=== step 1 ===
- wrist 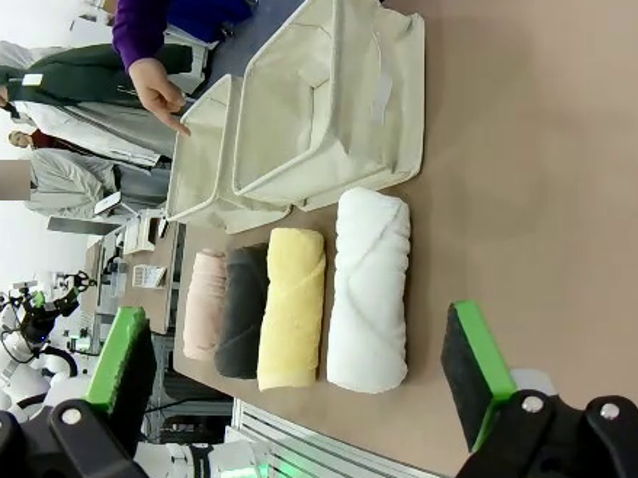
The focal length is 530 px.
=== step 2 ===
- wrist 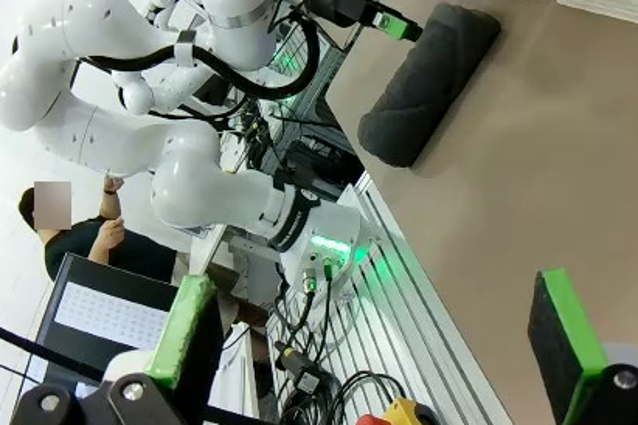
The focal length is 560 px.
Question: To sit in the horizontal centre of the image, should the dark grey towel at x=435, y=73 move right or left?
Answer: left

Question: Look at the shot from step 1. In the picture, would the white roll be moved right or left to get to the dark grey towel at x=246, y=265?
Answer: left

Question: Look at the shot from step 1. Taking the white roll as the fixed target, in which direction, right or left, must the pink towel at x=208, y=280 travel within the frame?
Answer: right

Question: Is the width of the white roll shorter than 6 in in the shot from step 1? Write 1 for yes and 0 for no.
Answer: 1

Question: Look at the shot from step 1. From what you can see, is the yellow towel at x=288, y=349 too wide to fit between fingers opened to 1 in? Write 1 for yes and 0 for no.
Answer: 1

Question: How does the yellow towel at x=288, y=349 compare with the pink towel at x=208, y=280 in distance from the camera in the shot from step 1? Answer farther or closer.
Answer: closer

